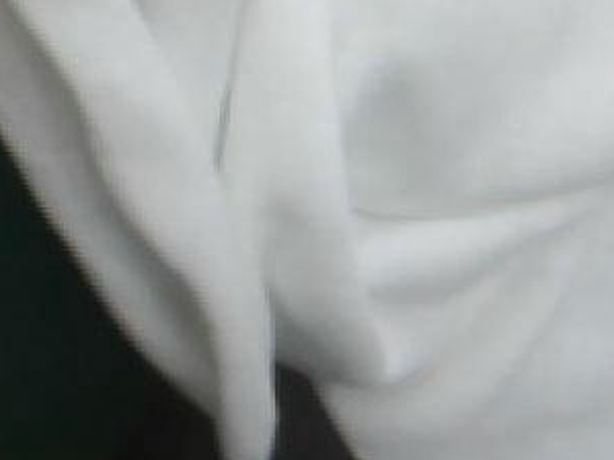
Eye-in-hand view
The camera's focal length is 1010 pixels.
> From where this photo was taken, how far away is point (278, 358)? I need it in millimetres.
113
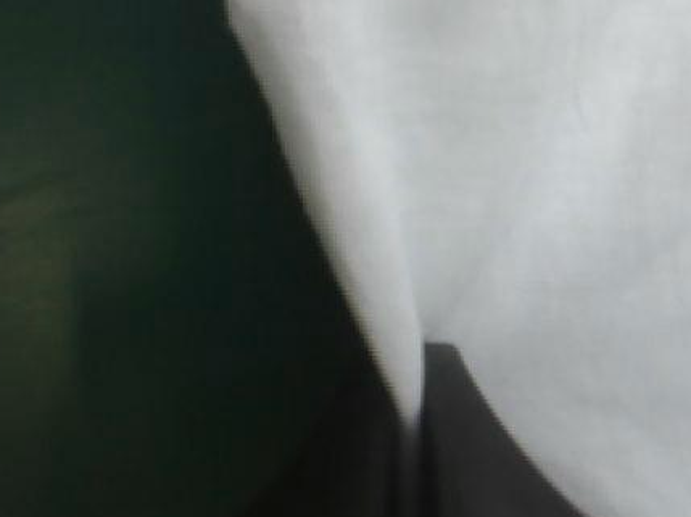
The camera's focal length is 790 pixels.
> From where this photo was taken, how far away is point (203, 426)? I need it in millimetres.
131
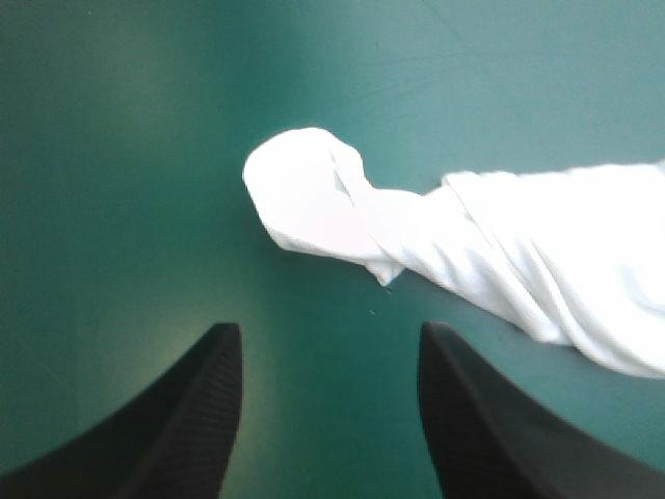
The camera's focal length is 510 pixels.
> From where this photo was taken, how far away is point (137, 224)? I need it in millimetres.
287
